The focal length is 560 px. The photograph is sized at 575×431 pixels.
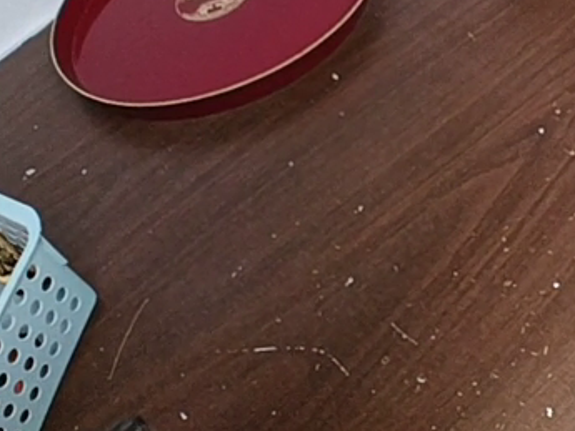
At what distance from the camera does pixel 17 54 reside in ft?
1.677

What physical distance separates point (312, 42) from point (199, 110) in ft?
0.330

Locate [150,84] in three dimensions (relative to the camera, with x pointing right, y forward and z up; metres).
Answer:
(-0.111, 0.430, 0.102)

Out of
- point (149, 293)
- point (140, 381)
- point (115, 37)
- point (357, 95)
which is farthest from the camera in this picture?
point (115, 37)

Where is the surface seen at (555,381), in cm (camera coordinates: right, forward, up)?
(13.6, 26.0, -9.0)

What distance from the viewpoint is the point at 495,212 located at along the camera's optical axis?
31.6 cm

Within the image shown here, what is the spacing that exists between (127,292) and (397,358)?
171 millimetres

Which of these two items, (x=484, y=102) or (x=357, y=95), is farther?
(x=357, y=95)

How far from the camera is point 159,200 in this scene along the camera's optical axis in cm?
37.6

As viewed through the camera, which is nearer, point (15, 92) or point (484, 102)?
point (484, 102)

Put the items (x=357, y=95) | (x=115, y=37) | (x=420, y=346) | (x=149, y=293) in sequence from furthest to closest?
(x=115, y=37) > (x=357, y=95) > (x=149, y=293) > (x=420, y=346)

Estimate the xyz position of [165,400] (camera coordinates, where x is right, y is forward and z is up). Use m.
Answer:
(-0.071, 0.305, -0.105)

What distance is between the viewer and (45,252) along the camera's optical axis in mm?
288

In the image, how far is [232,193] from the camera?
1.196ft

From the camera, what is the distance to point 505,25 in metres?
0.387

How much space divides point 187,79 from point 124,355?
0.213 meters

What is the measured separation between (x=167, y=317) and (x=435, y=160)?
192mm

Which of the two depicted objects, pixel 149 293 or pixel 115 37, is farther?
pixel 115 37

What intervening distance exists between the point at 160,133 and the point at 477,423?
0.289 meters

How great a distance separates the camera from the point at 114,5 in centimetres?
50.4

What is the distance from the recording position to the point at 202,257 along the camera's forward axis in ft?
1.135

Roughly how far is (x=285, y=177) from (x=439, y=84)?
12.6 centimetres

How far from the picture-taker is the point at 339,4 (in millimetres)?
428
